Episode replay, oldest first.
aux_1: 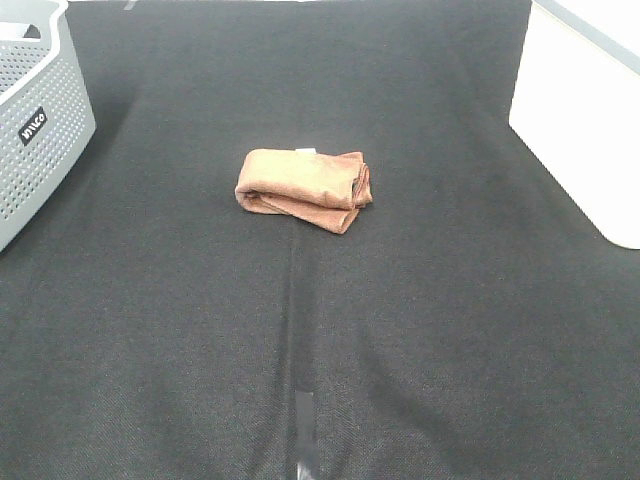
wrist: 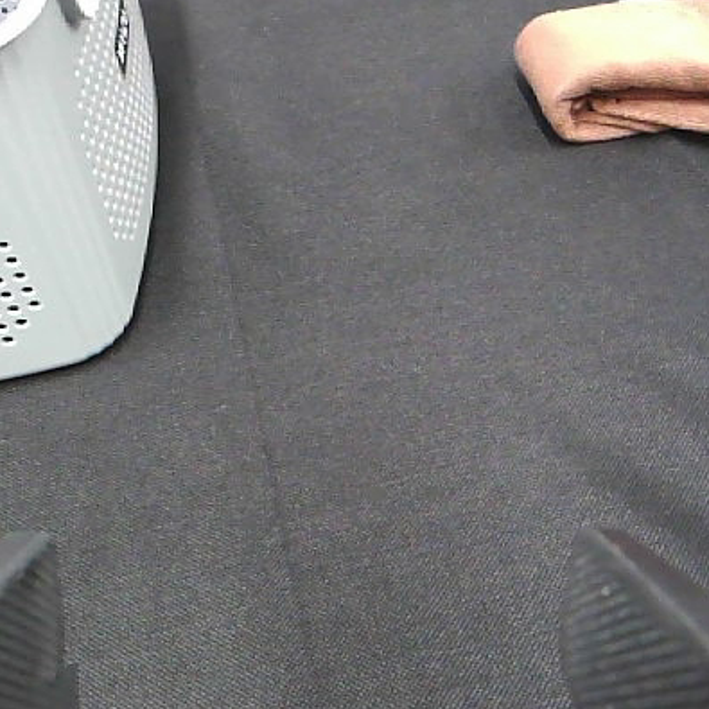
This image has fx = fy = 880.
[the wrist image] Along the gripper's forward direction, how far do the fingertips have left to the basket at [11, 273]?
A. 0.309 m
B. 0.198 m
A. 0.309 m
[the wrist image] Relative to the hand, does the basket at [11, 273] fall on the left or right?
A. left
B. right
A. left
